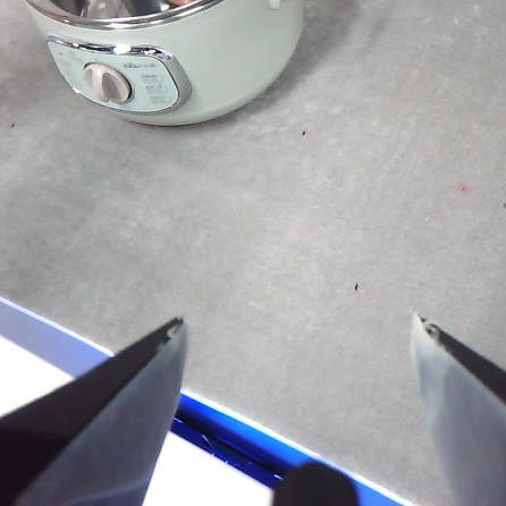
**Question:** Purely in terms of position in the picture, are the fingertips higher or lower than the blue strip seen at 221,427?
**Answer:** higher

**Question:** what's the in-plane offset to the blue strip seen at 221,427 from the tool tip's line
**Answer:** 0.064 meters to the left, 0.203 meters down

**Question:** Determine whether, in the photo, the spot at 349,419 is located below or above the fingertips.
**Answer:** below

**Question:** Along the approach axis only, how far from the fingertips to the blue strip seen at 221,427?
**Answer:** 0.190 meters

